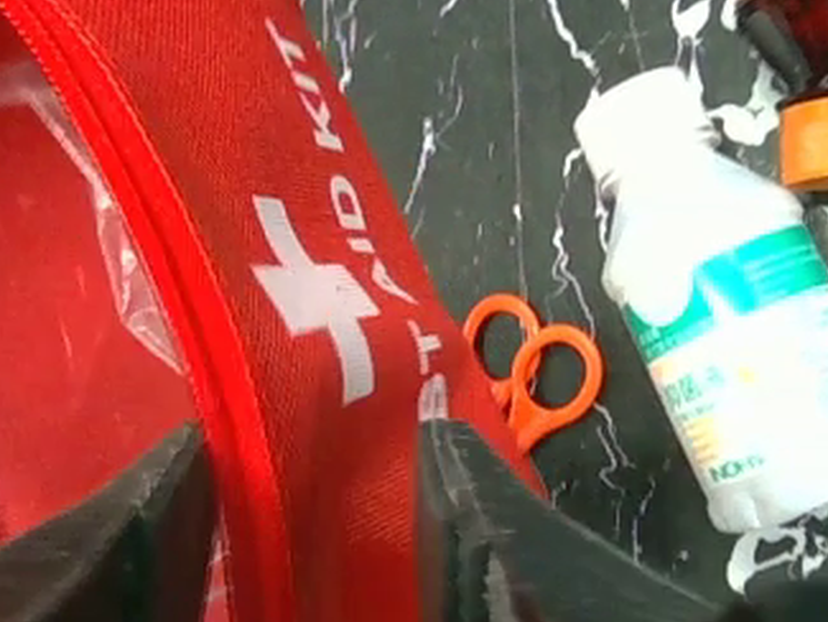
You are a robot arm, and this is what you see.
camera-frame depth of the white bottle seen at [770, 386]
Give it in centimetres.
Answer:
Around 20 cm.
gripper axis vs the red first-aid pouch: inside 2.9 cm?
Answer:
No.
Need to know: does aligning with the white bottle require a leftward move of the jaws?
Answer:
No.
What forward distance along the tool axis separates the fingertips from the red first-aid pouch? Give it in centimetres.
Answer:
Around 4 cm.
